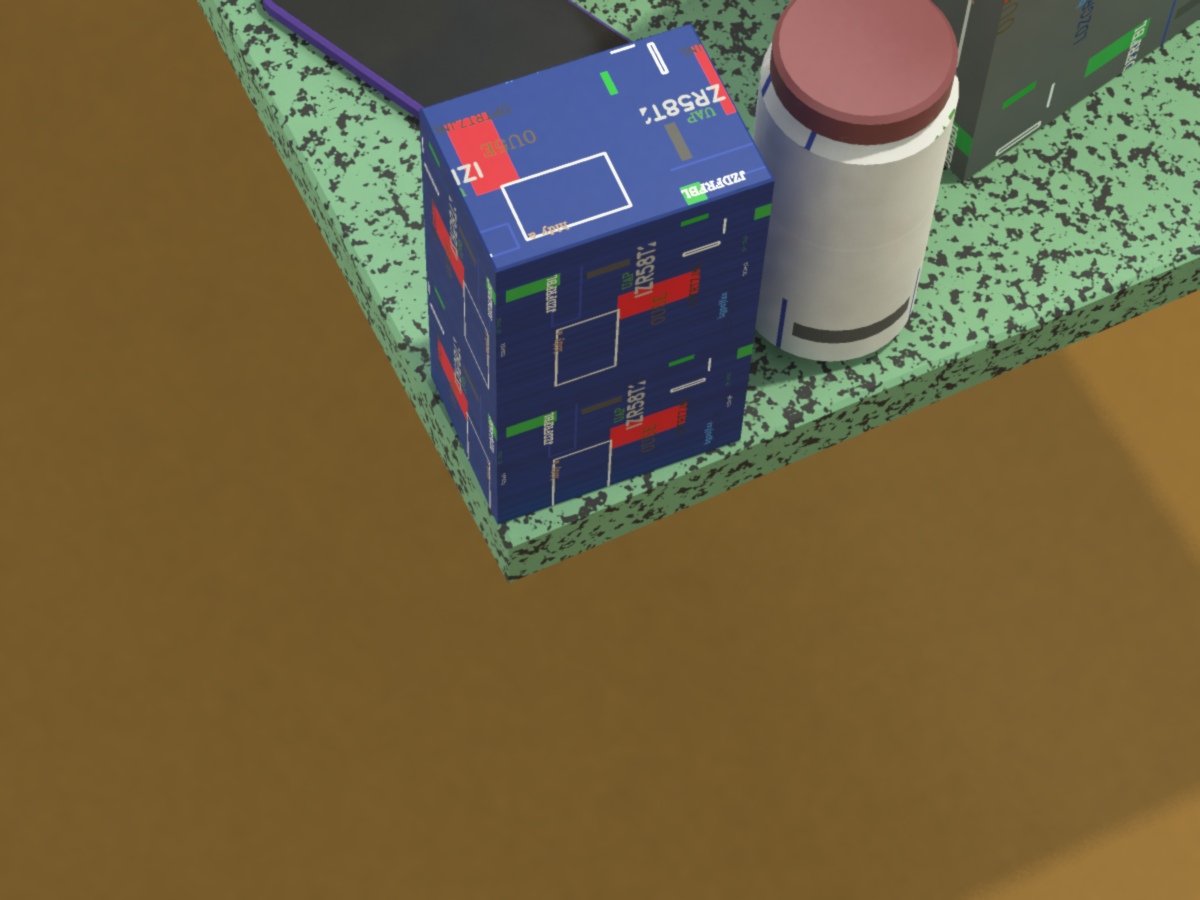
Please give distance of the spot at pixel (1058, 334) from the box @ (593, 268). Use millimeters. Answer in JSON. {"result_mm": 248}
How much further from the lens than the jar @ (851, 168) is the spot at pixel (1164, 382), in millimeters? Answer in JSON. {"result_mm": 1032}
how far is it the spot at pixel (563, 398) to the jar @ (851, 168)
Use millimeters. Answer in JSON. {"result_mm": 118}
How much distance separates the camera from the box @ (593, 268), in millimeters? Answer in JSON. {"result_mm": 920}
